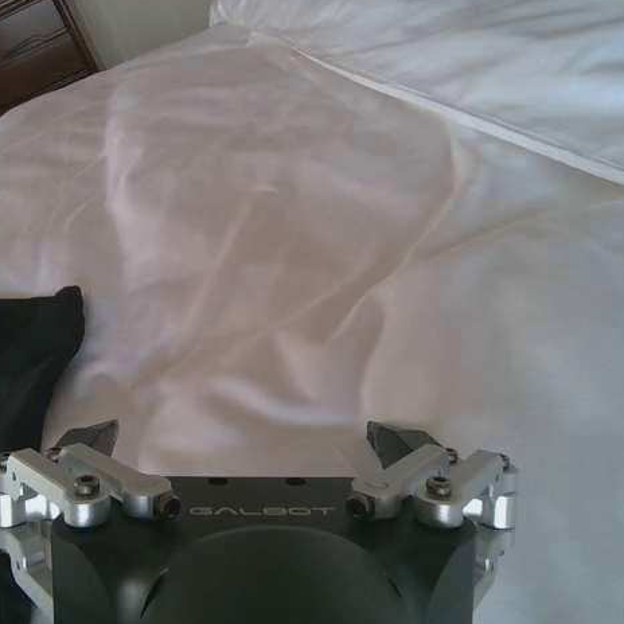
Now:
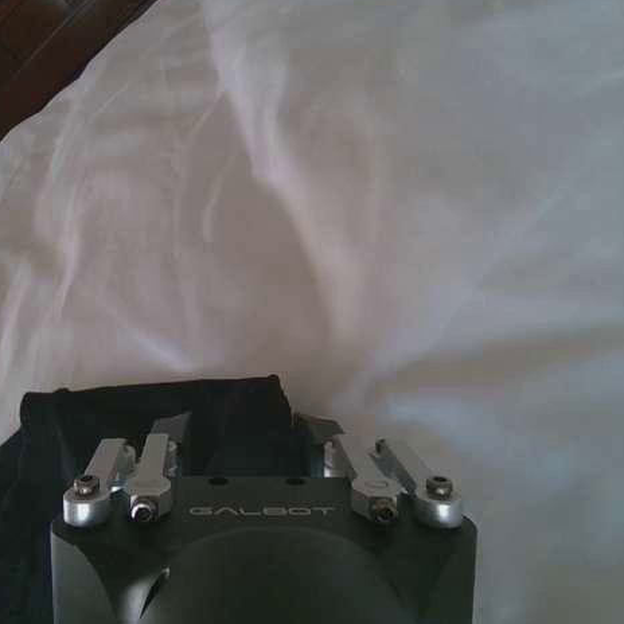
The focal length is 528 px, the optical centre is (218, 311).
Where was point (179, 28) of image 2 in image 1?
[89, 107]
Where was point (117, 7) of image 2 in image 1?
[45, 71]
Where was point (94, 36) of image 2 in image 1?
[17, 89]
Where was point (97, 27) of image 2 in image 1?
[22, 82]
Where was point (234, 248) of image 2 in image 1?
[81, 238]
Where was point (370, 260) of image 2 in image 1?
[146, 248]
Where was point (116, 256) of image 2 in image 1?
[2, 236]
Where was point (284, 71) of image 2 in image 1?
[140, 152]
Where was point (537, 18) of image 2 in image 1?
[253, 157]
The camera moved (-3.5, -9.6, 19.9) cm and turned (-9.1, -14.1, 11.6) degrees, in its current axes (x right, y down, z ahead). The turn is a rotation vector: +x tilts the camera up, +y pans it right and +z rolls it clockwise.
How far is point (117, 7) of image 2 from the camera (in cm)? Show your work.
Match in image 1: (45, 71)
Lens distortion: small
With the camera's turn undone = (45, 71) rotated by (9.1, 14.1, -11.6) degrees = (119, 9)
Shift in x = 119 - 117 = 2 px, too small to triangulate
Depth by eye ≈ 238.6 cm
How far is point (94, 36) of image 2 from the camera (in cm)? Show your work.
Match in image 1: (17, 89)
Lens distortion: small
With the camera's turn undone = (17, 89) rotated by (9.1, 14.1, -11.6) degrees = (98, 37)
Shift in x = 98 - 94 = 4 px, too small to triangulate
Depth by eye ≈ 245.5 cm
